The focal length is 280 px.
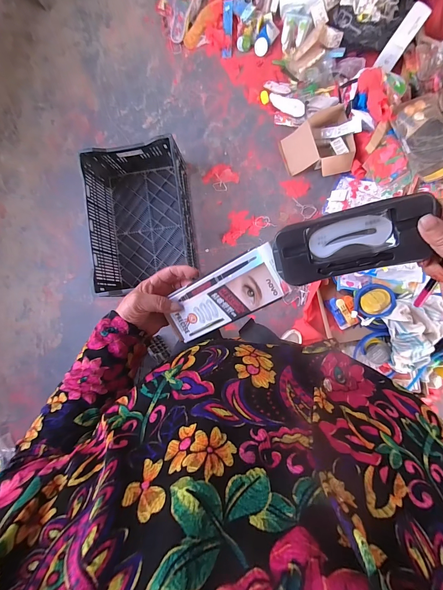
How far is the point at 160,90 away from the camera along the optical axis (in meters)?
1.332

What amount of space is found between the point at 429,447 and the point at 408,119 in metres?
1.317

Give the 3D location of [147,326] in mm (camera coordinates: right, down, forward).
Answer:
(-108, 46, 404)

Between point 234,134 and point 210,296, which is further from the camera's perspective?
point 234,134

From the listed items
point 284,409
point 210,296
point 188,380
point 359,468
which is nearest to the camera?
point 359,468

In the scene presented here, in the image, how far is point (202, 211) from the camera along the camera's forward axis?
1.314 meters

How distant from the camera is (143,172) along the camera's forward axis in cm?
131.0

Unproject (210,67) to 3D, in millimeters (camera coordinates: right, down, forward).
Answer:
(-52, -1072, 1303)

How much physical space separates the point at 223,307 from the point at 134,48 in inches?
63.62

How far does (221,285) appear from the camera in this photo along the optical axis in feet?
1.196

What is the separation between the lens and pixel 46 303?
137.3cm

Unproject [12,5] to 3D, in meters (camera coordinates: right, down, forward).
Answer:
(-1.043, -1.451, 1.384)

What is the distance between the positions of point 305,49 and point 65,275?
1.479 m

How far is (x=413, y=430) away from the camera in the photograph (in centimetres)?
20.8

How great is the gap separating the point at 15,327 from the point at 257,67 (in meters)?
1.707

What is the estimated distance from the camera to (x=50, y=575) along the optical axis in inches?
5.35

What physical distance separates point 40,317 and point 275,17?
1775 mm

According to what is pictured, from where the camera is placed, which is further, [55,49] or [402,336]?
[55,49]

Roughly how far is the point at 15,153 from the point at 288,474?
178.4cm

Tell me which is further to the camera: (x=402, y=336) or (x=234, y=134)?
(x=234, y=134)

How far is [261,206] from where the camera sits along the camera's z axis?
1.288m

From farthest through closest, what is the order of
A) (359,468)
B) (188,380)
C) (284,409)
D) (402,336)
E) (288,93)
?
1. (288,93)
2. (402,336)
3. (188,380)
4. (284,409)
5. (359,468)

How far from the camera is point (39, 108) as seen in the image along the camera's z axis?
53.71 inches
